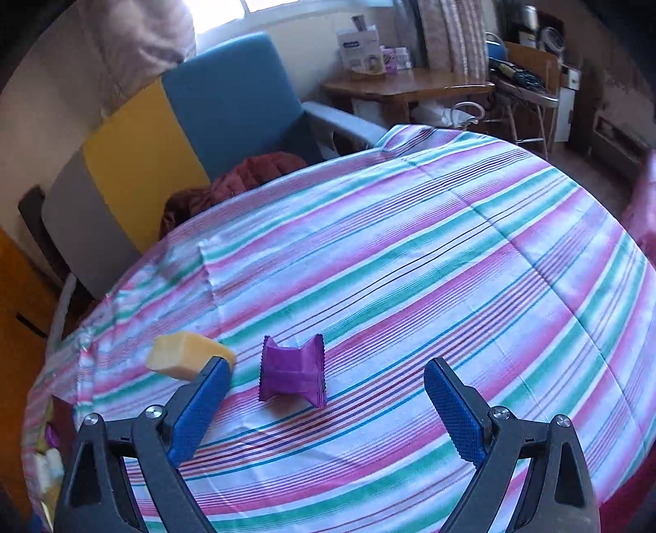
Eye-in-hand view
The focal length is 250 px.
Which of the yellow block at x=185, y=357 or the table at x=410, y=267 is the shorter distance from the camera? The yellow block
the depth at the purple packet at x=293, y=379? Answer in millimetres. 176 millimetres
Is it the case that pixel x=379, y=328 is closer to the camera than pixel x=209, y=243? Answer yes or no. Yes
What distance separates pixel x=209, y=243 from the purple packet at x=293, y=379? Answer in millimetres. 245 millimetres
